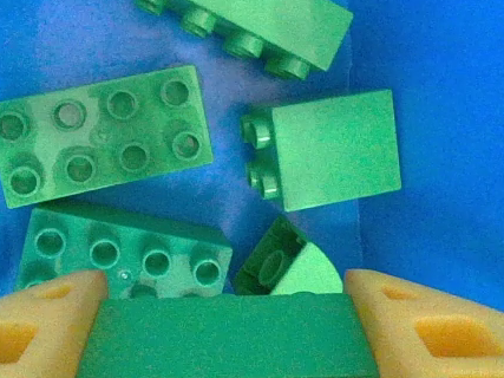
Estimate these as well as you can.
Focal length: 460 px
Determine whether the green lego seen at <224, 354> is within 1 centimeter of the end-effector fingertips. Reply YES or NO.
NO
